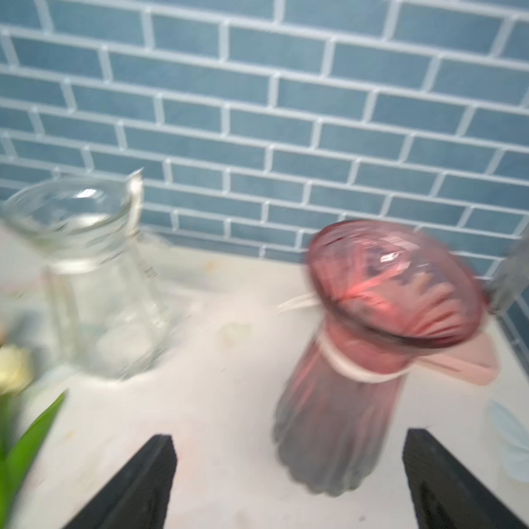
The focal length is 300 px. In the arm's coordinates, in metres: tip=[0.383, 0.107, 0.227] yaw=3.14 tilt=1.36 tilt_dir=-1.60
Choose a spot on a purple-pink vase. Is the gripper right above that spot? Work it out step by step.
Purple-pink vase: pixel (357, 367)
Spot straight below the gripper: below the image
Gap right in the image ~ 0.050 m
Gap up in the image ~ 0.065 m
Image right, in the arm's axes = (cos(yaw), sin(yaw)) = (cos(3.14), sin(3.14)) = (-1.000, 0.002)
Image up, in the arm's axes = (-sin(yaw), cos(yaw)) = (-0.002, -1.000)
Move = gap right * image right + gap up * image up = 0.050 * (-1.000, 0.002) + 0.065 * (-0.002, -1.000) = (-0.050, -0.065) m
New position = tip + move = (0.383, 0.107) + (-0.050, -0.065) = (0.333, 0.042) m
Length of the move = sqrt((-0.050)**2 + (-0.065)**2) = 0.082 m
Lined up (within 0.02 m)? 0.082 >= 0.02, so no
